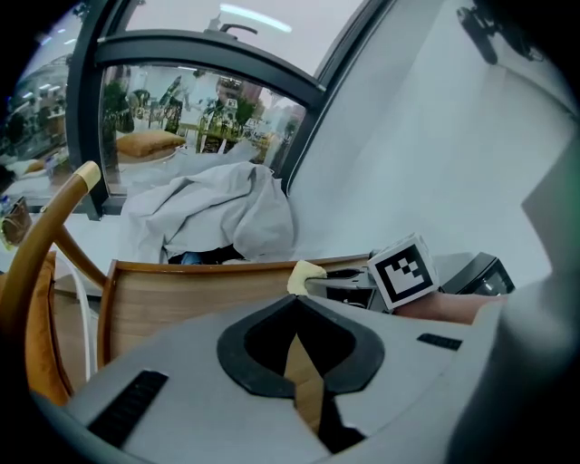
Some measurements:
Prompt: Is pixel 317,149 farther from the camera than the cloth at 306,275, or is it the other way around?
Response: It's pixel 317,149.

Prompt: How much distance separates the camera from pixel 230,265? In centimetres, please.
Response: Depth: 20.3 cm.

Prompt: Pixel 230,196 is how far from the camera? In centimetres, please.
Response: About 43.2 cm from the camera.

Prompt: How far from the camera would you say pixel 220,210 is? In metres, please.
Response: About 0.393 m.

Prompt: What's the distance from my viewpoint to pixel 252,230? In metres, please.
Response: Pixel 252,230 sits about 0.383 m away.

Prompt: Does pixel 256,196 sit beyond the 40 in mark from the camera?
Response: Nope.

